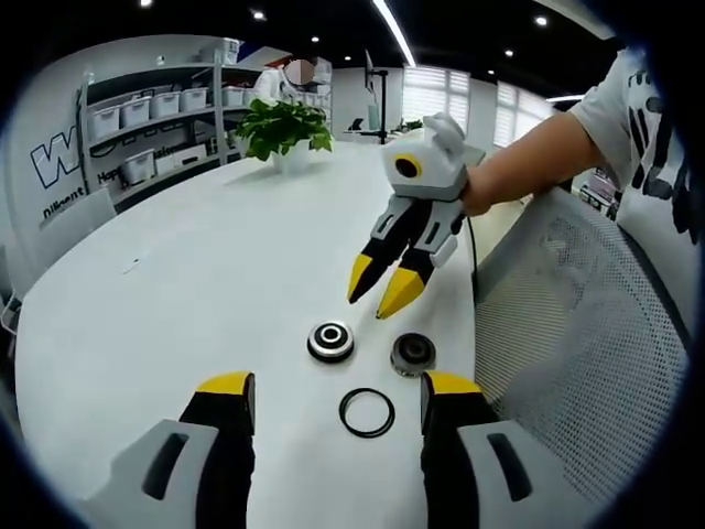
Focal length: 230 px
the surface at 273,231 vs the surface at 513,343 depth delta (inches): 8.3
camera range to the surface at 195,342 (inches): 8.4
viewer distance to the surface at 163,365 (inches): 7.1
deeper of the surface at 272,140 and the surface at 326,273: surface at 272,140
the surface at 405,423 camera range (inches): 6.2
3D distance between the surface at 326,273 and the surface at 272,140 (inches): 25.3
